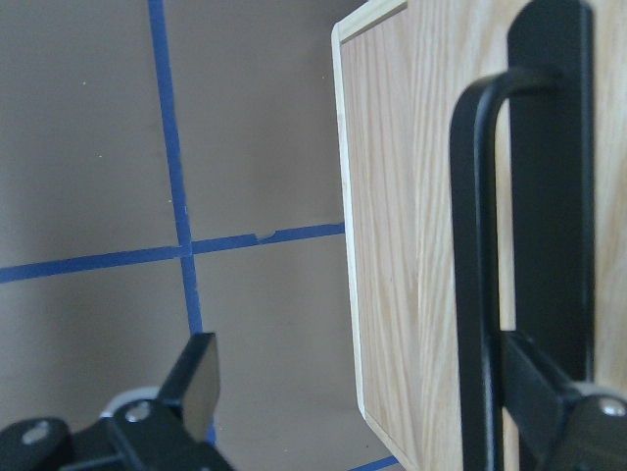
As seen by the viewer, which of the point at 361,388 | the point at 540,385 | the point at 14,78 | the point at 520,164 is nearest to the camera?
the point at 540,385

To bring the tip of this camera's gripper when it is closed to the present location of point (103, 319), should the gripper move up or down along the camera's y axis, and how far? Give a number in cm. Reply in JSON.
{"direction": "down", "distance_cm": 2.4}

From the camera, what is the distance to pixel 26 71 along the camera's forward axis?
293 millimetres

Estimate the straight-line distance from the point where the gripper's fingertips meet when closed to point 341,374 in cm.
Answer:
26.6

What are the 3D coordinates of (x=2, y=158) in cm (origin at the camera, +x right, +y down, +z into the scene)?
(-20.7, -4.9, 29.6)

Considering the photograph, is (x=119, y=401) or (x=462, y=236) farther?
(x=119, y=401)

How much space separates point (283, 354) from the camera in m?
0.388

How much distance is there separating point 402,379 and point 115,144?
25.9 centimetres

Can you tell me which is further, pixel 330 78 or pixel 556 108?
pixel 330 78

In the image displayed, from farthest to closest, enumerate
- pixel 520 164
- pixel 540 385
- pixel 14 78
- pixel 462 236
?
pixel 14 78 → pixel 520 164 → pixel 462 236 → pixel 540 385

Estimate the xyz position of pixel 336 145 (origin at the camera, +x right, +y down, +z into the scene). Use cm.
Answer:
(1.2, -7.2, 37.3)

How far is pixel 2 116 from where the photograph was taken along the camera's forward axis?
0.292 m

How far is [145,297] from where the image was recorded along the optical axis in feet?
1.120

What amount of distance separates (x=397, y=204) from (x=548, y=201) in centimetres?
14.5

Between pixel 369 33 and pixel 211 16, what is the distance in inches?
4.51

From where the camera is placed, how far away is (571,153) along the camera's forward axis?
0.483 ft

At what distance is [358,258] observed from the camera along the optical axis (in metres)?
0.369

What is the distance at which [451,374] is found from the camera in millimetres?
263

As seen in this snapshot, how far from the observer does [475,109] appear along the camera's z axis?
137mm

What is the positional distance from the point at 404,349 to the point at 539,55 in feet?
0.698

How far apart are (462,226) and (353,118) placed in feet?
0.716

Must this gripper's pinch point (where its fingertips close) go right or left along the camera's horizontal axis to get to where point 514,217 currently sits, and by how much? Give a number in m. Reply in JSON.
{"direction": "right", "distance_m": 0.060}

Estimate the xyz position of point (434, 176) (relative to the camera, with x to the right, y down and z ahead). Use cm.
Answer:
(6.2, -3.2, 25.3)

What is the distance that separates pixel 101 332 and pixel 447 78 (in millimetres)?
289

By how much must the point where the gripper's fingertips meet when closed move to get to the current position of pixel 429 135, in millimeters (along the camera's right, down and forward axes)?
(48, -92, 92)

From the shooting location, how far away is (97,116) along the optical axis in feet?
1.020
